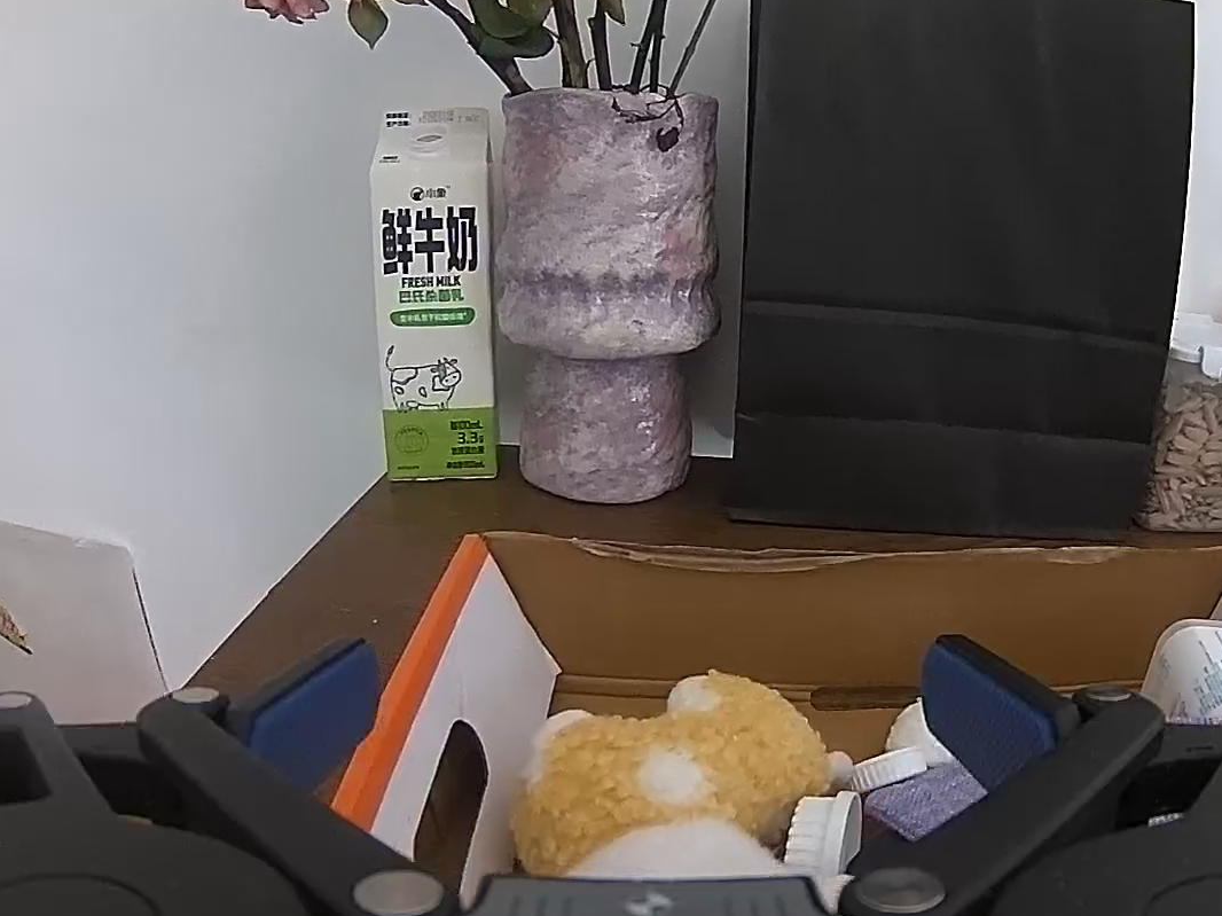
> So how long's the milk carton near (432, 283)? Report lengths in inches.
9.2 inches
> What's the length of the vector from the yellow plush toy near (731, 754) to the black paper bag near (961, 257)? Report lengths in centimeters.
32.1 centimeters
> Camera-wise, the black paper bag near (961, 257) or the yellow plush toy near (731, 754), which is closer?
the yellow plush toy
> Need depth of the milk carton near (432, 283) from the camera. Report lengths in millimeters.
499 millimeters
